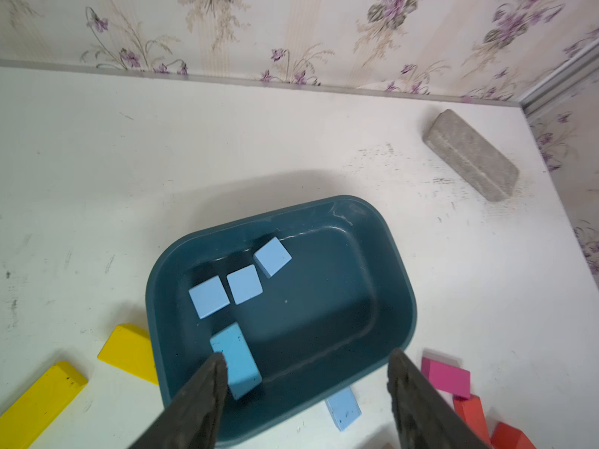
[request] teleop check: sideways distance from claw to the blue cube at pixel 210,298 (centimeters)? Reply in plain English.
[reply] Looks like 9.7 cm to the left.
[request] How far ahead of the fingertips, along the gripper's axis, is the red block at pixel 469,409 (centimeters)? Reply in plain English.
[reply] About 11.2 cm, forward only.
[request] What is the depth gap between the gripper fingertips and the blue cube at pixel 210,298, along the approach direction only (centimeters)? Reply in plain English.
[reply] 12.6 cm more.
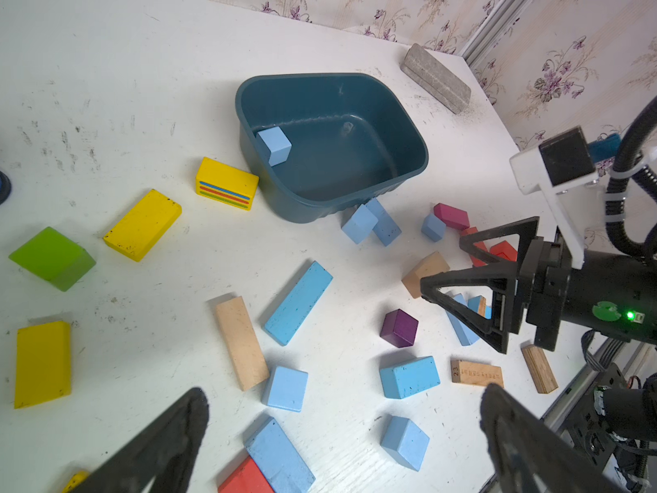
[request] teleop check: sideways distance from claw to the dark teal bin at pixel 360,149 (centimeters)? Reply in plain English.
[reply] Looks like 2.2 cm to the right.
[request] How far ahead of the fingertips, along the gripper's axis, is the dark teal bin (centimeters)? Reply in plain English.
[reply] About 38.1 cm, forward only.
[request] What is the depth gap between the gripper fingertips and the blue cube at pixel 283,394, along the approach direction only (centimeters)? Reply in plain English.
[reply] 9.4 cm more.
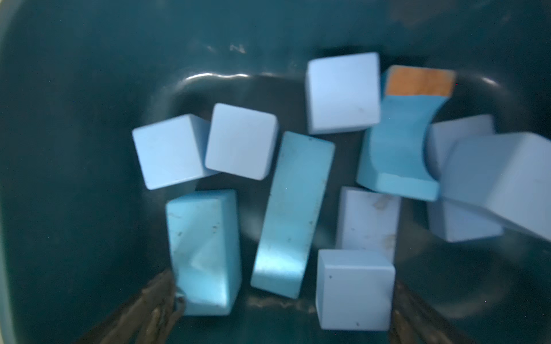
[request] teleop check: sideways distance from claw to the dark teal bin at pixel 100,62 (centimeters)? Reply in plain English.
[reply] Looks like 7.9 cm to the left.
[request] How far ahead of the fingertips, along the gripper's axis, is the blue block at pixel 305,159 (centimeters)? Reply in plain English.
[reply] About 3.6 cm, forward only.
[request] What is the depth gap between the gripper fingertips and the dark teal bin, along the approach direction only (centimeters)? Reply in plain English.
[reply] 3.4 cm more.
